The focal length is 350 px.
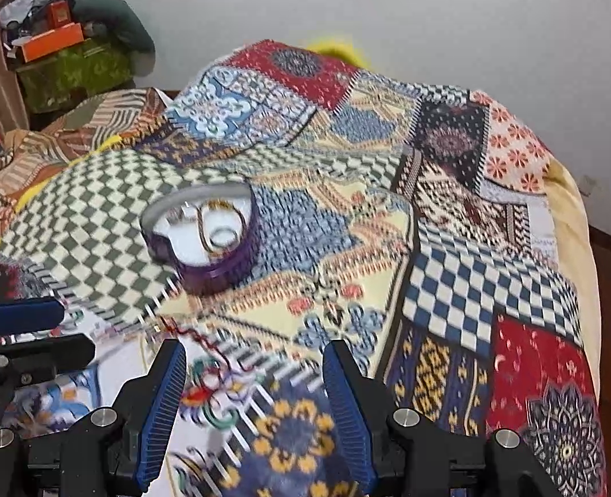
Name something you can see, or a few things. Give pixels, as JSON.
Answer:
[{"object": "thin gold-coloured chain", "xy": [218, 222]}, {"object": "bed", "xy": [565, 204]}]

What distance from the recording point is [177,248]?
9.92 inches

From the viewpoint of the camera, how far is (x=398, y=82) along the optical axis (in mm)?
681

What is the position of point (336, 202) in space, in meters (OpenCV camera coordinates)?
(0.031, -0.046, 0.356)

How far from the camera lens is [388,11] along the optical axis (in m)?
1.113

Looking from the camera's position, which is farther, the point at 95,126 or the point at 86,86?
the point at 86,86

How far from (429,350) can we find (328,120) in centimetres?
47.6

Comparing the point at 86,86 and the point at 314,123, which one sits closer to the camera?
the point at 314,123

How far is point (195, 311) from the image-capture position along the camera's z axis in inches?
9.21

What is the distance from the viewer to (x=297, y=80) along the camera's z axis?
0.636m

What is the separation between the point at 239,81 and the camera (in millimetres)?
581

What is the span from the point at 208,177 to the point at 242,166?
5.8 cm

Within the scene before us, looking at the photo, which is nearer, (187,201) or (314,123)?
(187,201)

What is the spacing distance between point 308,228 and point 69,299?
0.219 metres

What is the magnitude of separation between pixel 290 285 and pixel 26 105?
192.6 cm

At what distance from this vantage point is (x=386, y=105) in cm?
66.1

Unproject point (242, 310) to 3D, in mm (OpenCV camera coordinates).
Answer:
(-40, 40, 222)

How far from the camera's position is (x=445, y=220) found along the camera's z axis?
0.381 meters
